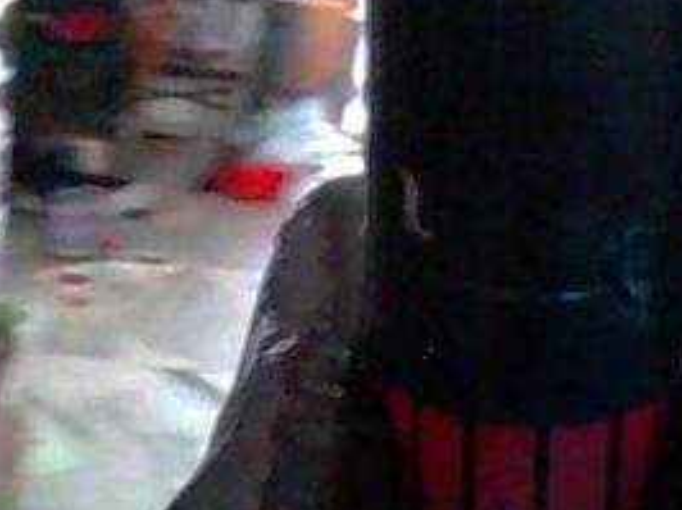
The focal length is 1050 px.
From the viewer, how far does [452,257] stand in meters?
0.06

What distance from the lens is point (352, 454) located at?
0.07 m

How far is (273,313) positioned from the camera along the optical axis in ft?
0.26

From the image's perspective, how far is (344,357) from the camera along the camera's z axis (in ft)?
0.24

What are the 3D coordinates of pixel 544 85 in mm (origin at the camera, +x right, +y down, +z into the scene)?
(12, -10, 59)

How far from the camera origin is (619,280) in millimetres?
63

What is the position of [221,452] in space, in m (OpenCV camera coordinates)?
(-0.008, 0.013, 0.068)

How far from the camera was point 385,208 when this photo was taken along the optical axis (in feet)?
0.22

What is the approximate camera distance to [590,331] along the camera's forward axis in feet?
0.21

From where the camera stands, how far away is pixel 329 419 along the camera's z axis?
0.221ft

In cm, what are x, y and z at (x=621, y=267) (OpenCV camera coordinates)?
(1.7, 0.1, 6.3)

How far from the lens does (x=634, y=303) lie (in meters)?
0.06
